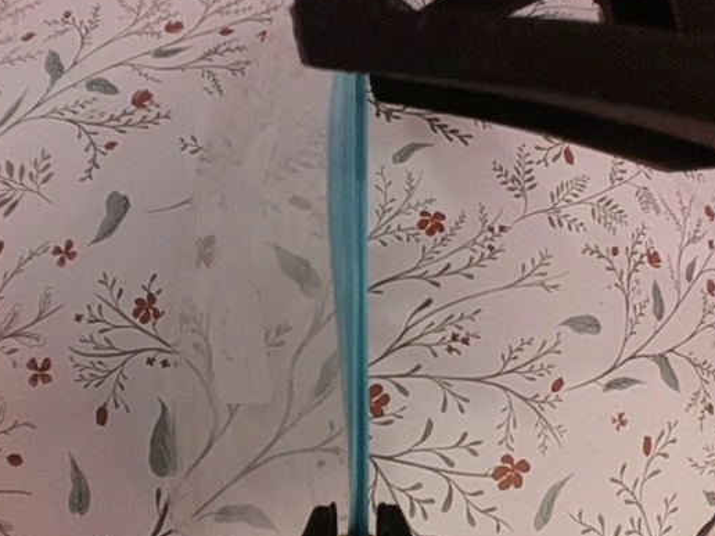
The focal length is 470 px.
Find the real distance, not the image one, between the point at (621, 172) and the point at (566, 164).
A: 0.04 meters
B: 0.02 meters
A
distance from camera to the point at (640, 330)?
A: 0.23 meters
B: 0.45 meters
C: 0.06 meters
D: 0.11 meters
A
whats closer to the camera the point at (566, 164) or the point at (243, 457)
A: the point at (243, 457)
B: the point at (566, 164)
A
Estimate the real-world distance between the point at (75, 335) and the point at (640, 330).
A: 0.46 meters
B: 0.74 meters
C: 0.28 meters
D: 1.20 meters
C
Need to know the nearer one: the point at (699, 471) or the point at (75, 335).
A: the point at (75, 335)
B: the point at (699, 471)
A
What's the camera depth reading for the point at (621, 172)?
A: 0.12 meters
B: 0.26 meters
B
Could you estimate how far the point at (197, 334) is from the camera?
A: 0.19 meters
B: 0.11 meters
A
